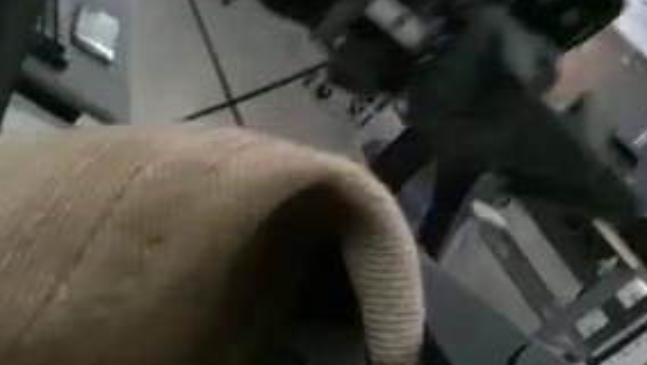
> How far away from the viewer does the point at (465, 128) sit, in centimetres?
30.5 centimetres
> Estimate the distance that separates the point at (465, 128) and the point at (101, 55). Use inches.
37.5 inches
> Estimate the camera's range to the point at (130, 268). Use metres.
0.093 metres
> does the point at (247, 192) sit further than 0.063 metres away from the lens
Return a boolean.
true
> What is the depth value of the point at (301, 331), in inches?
3.1 inches
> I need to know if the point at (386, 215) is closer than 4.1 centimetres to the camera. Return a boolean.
false
